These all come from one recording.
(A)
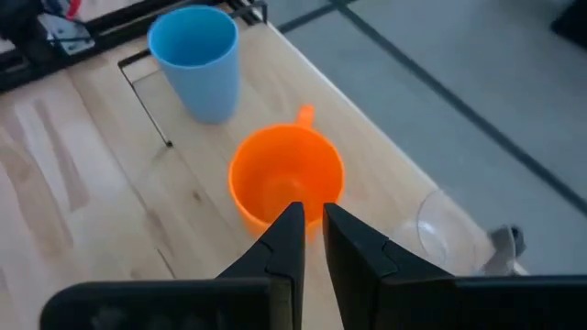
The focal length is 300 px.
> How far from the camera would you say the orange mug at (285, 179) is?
29.4 centimetres
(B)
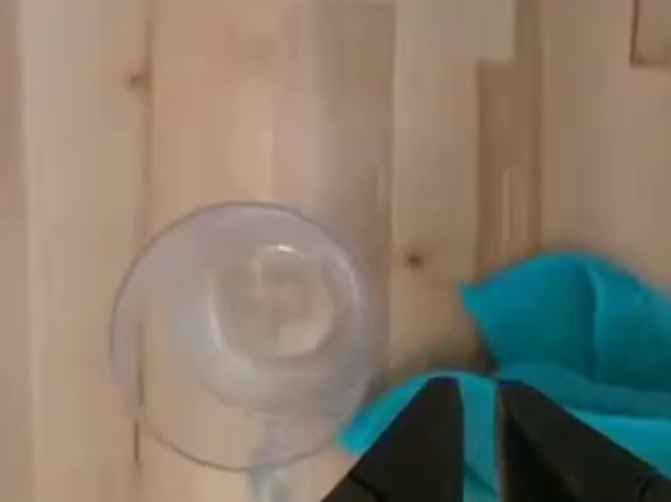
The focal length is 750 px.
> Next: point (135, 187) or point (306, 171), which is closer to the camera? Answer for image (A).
point (306, 171)
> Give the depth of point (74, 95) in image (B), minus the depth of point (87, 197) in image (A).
-16.2 centimetres
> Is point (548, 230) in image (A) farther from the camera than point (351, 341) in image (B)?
yes
